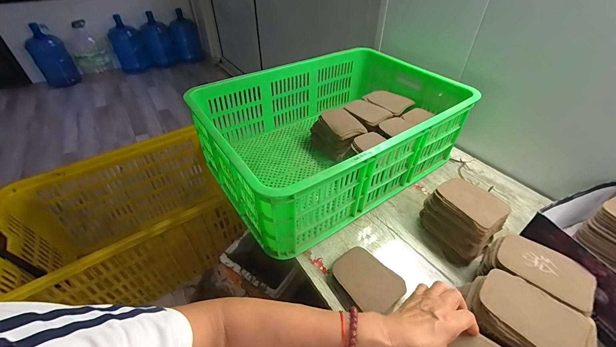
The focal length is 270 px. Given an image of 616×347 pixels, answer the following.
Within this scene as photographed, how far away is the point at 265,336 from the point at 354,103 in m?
0.701

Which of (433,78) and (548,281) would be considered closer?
(548,281)

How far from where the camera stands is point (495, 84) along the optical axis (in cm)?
67.9

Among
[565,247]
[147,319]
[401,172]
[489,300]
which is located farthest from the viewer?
[401,172]

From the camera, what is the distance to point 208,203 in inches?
34.44

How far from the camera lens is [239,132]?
2.674 ft

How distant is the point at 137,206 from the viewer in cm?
130.1

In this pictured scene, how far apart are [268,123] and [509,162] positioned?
66.5cm

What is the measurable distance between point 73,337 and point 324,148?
62.1 cm

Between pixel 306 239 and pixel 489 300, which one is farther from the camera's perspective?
pixel 306 239

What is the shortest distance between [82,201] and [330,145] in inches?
43.13

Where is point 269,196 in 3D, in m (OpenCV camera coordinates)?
(-0.058, 0.034, 0.407)

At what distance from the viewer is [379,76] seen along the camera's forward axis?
915 mm

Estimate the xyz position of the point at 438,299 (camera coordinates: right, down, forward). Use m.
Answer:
(0.170, 0.164, 0.355)

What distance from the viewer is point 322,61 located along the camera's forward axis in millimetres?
859

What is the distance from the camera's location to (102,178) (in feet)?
3.763

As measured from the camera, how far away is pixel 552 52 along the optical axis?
0.592 metres

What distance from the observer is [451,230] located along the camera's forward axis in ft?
1.738

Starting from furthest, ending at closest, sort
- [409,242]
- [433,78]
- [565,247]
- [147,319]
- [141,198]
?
[141,198] → [433,78] → [409,242] → [565,247] → [147,319]

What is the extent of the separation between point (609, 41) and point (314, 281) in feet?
2.460

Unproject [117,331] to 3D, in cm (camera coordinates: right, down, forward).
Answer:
(-14.9, 12.3, 21.3)

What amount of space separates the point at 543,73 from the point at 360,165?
0.496m

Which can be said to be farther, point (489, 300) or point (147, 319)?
point (489, 300)
